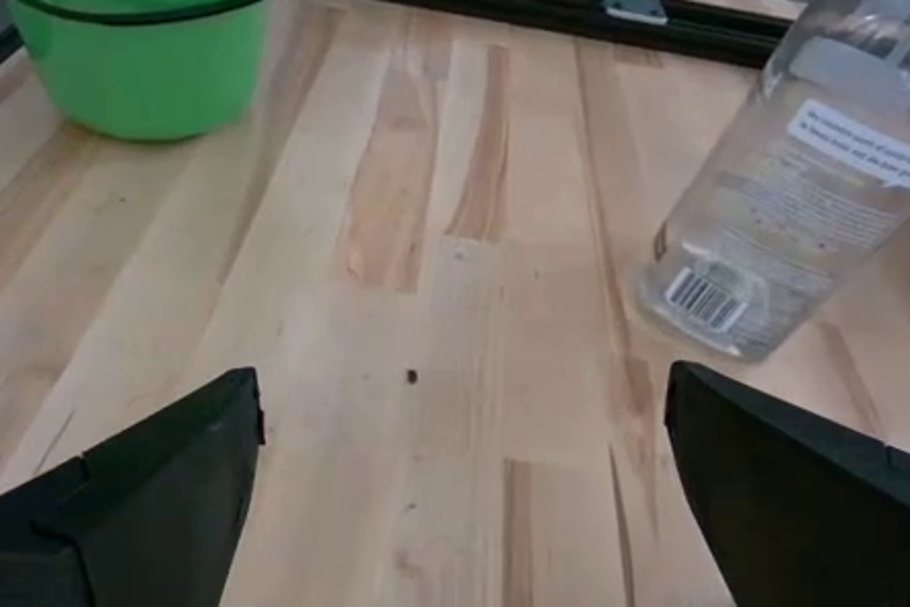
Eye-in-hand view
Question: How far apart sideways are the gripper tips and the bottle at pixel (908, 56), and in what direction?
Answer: For the bottle at pixel (908, 56): 0.154 metres to the right.

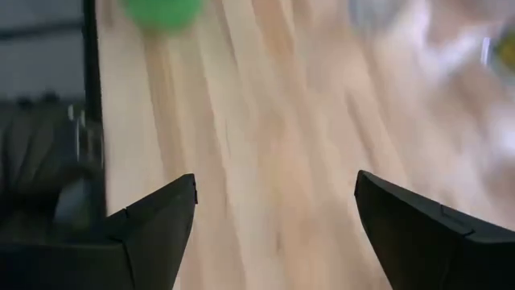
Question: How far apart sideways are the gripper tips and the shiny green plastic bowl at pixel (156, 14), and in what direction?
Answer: For the shiny green plastic bowl at pixel (156, 14): 0.141 metres to the left.

